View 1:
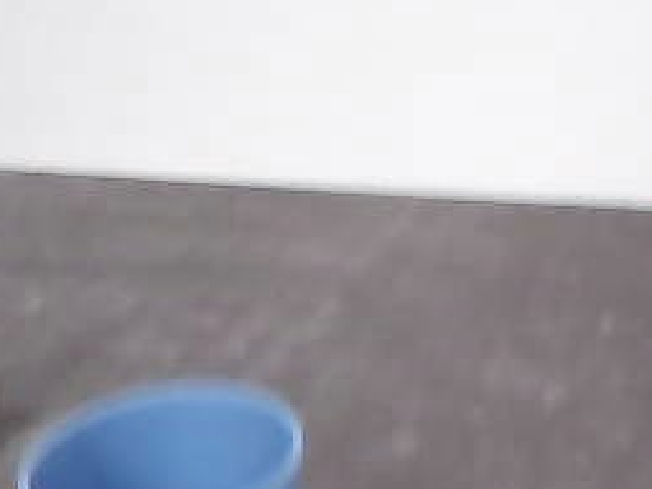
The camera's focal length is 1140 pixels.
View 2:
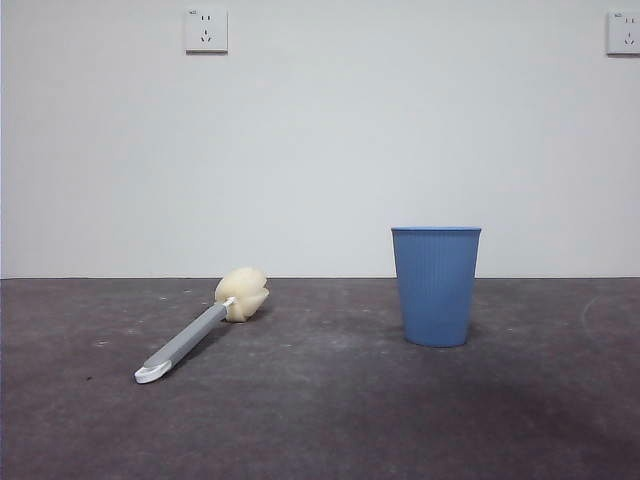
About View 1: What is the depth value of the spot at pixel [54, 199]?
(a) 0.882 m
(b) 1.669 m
a

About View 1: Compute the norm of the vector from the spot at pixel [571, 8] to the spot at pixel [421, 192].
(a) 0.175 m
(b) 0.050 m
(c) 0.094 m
a

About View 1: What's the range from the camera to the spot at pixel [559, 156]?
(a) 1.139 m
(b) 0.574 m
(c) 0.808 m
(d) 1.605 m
c

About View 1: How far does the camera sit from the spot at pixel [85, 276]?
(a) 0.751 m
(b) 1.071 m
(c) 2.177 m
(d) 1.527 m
a

